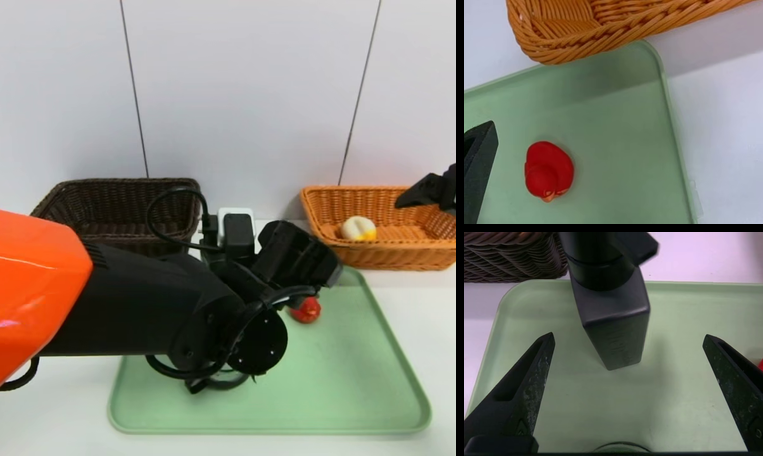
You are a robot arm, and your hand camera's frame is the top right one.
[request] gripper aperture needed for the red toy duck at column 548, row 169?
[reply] About 4.3 centimetres
